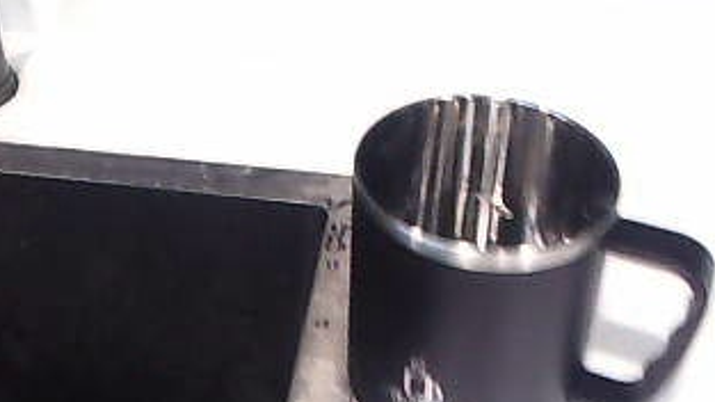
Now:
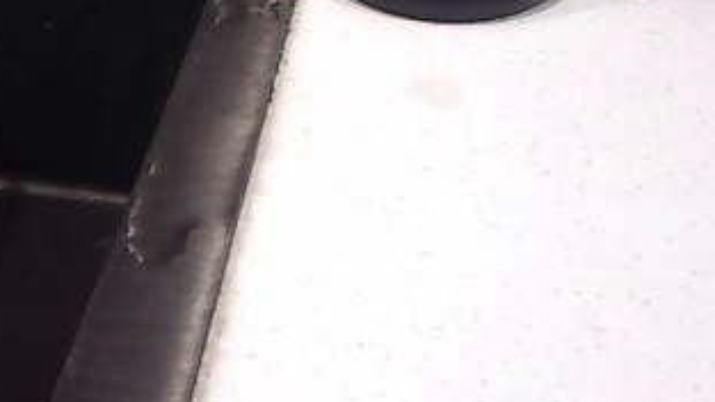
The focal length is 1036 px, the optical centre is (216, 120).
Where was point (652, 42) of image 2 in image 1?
out of view
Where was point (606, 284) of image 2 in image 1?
out of view
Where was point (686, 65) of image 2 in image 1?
out of view
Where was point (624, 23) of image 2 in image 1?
out of view
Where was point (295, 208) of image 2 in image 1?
out of view
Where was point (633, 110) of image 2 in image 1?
out of view
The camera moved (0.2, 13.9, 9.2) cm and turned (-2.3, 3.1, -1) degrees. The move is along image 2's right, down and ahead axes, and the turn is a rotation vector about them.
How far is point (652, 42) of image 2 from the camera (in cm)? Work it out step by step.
Match in image 1: out of view, so can't triangulate
Estimated depth ≈ 28.1 cm
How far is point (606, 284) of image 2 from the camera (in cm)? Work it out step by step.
Match in image 1: out of view, so can't triangulate
Estimated depth ≈ 21.4 cm
